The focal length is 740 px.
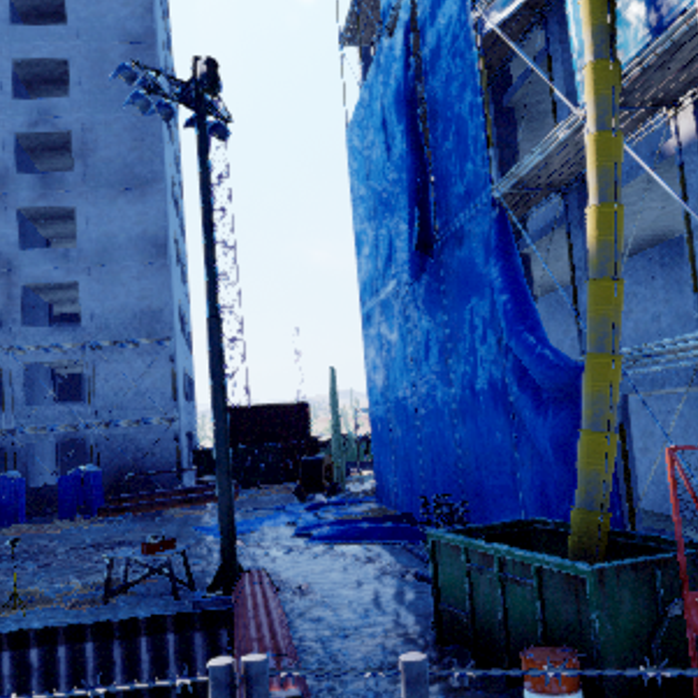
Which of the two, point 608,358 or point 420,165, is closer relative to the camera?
point 608,358

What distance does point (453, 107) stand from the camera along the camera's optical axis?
59.3 ft

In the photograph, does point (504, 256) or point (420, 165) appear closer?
point (504, 256)

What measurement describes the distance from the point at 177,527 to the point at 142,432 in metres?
10.5

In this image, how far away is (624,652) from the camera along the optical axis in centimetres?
755

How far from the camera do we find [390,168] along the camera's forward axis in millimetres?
23435

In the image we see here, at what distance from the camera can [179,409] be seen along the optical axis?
37655 millimetres

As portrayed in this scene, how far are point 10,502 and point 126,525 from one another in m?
7.22

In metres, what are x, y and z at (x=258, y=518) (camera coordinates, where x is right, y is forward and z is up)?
(-3.45, 27.69, -6.42)

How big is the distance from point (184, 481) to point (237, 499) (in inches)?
114

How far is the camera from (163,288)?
3811 cm

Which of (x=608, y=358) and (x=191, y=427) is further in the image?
(x=191, y=427)

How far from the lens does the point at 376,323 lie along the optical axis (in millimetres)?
28496

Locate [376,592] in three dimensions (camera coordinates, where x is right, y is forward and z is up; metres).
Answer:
(0.52, 14.61, -4.83)

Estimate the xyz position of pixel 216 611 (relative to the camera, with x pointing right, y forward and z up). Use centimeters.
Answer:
(-256, 1404, -505)

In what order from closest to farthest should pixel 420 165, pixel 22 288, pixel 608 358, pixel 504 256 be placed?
pixel 608 358 → pixel 504 256 → pixel 420 165 → pixel 22 288

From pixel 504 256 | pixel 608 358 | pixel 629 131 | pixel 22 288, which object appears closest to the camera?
pixel 608 358

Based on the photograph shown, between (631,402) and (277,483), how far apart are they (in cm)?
2640

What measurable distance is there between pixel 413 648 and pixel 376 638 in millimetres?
1157

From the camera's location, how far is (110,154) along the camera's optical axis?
126ft

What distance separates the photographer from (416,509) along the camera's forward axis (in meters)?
24.2

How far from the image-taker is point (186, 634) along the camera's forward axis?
13978mm

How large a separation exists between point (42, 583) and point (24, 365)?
69.8 feet
